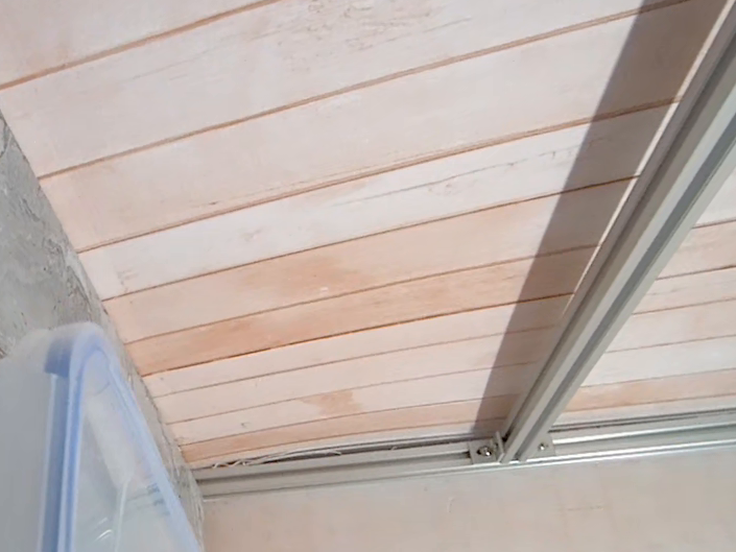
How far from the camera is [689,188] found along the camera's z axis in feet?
1.71

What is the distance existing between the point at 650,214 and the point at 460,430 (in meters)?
0.44

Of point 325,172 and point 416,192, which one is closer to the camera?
point 325,172

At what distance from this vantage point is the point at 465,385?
82.2 centimetres

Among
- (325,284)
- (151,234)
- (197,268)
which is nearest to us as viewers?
(151,234)

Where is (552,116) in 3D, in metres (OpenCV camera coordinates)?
(0.101, -0.086, 0.517)

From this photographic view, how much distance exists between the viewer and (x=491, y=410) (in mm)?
888

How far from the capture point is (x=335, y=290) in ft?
2.02

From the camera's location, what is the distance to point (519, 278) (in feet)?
2.19

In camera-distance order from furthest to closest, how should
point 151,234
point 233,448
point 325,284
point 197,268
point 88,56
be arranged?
point 233,448 > point 325,284 > point 197,268 > point 151,234 > point 88,56

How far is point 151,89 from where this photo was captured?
0.40 meters

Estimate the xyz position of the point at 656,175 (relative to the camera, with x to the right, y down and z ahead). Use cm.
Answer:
(16.1, -5.0, 52.9)

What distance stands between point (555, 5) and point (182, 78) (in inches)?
7.69

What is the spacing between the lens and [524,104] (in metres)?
0.50

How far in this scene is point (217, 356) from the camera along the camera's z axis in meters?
0.65

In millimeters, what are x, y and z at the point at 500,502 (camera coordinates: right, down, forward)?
(149, 258, 914)

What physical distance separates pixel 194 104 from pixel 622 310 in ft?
1.23

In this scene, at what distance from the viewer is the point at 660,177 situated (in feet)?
1.72

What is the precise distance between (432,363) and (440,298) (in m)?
0.12

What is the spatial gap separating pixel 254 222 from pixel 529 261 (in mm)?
243

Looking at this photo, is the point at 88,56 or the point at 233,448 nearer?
the point at 88,56

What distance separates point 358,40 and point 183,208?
0.480 feet

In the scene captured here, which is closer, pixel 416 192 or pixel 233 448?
pixel 416 192
